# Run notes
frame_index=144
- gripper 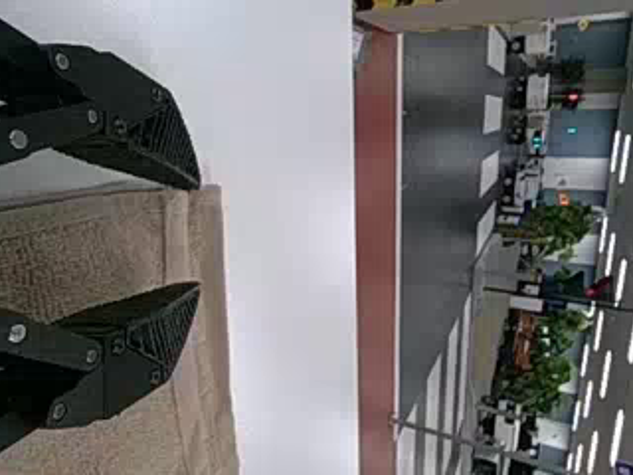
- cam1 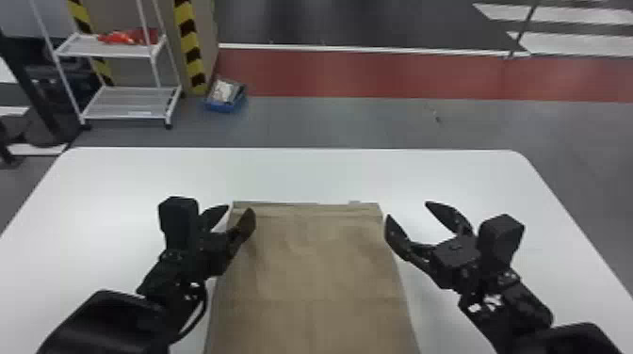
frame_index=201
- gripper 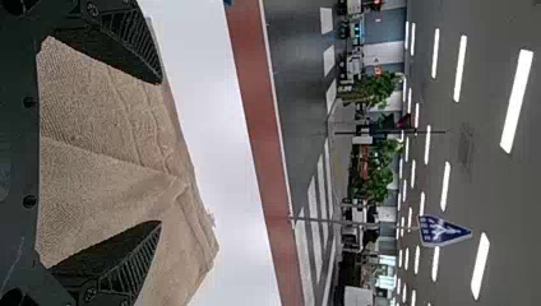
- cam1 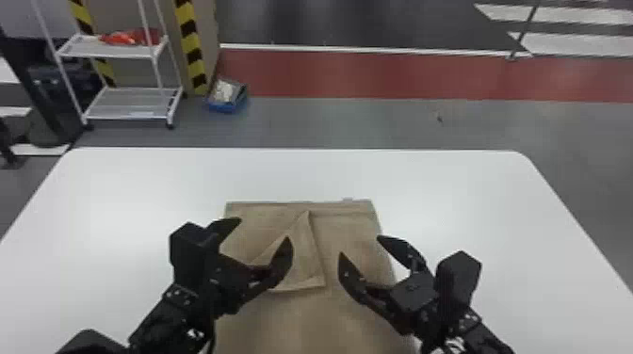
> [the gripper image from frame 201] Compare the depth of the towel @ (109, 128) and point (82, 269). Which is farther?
The towel @ (109, 128)
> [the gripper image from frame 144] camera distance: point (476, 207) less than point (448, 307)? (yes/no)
No
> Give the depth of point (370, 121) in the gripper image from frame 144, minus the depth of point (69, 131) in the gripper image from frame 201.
7.5 feet
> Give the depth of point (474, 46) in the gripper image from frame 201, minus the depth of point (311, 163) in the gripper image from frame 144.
14.4 feet
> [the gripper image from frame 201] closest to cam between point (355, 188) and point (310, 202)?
Point (310, 202)
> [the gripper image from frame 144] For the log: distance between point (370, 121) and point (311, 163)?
About 7.5 feet
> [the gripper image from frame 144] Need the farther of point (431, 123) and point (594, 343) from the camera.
Point (594, 343)
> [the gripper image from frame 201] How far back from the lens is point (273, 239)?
About 10.5 feet
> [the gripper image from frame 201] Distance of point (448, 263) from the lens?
About 18.7 feet
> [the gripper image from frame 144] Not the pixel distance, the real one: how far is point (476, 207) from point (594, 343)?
About 28.3 feet
